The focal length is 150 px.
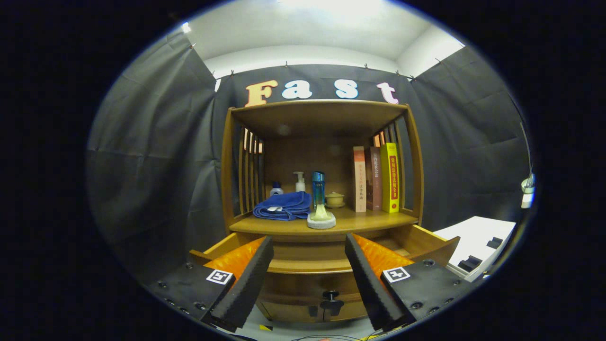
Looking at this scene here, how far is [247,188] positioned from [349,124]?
1.652ft

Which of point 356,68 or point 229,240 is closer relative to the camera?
point 229,240

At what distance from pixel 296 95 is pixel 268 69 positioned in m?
0.661

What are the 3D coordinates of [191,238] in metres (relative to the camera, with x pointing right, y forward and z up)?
(-0.815, 0.772, -0.496)

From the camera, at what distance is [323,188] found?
2.316 feet

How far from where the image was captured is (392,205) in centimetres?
49.2

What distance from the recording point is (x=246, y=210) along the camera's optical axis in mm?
544

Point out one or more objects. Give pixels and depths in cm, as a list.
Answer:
- wooden cabinet [322, 119]: 54.0 cm
- countertop [369, 220]: 43.7 cm
- tall blue bottle [318, 189]: 70.2 cm
- small lidded cup [334, 199]: 66.6 cm
- folded blue towel [283, 205]: 52.2 cm
- white pump bottle [299, 182]: 73.7 cm

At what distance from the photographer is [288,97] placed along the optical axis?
117.0cm

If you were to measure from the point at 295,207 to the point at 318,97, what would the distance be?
112.6 centimetres

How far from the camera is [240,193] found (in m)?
0.501

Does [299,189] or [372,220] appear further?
[299,189]

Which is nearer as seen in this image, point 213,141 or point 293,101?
point 293,101

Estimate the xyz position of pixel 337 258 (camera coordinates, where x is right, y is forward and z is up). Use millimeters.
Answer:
(89, 392, -276)

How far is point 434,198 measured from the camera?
3.346 ft

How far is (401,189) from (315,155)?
458mm

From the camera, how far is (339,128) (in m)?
0.640

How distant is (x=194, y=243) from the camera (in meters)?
0.785
